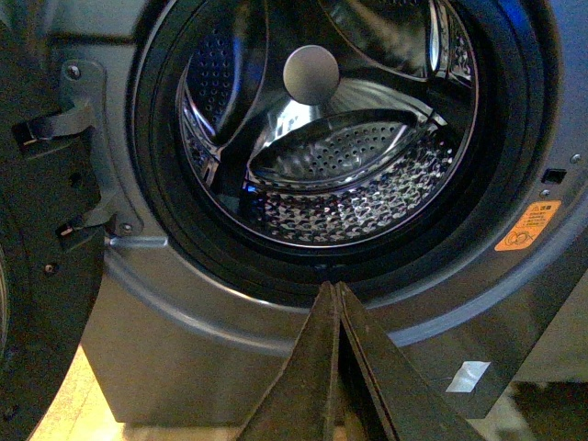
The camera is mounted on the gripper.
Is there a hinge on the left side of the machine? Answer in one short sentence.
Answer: Yes, there is a metal hinge on the left.
Roughly how far is the point at 65,118 from the drum at pixel 349,193 in the actual scene? [centimeters] Number only.
Answer: 59.5
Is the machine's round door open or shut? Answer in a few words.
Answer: It is open.
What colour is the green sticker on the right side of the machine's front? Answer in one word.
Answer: Orange
What depth would a depth sensor at the camera report for the drum at pixel 349,193? [centimeters] Number only.
Answer: 78.7
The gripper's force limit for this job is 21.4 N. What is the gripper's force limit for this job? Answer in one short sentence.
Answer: The gripper's force limit is 21.4 N.
How far into the scene is the point at 362,220, counting from the camera? [centimeters] Number only.
Answer: 72.1
